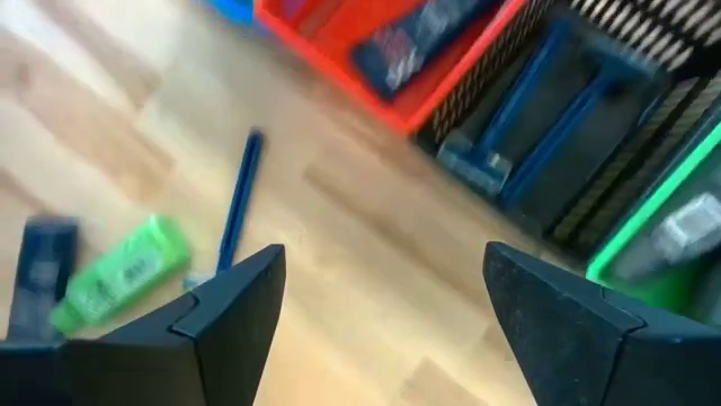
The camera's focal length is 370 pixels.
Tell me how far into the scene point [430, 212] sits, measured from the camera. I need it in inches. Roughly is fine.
It's 9 in away.
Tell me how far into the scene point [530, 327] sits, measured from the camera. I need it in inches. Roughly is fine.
It's 3 in away.
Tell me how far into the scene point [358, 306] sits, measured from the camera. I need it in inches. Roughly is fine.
It's 9 in away.
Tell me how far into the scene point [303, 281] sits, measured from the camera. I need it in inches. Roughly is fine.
It's 10 in away.
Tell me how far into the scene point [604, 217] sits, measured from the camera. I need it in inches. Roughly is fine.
It's 8 in away.
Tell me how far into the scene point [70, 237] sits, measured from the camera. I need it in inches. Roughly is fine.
It's 10 in away.
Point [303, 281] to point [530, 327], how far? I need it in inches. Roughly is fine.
It comes to 7 in.
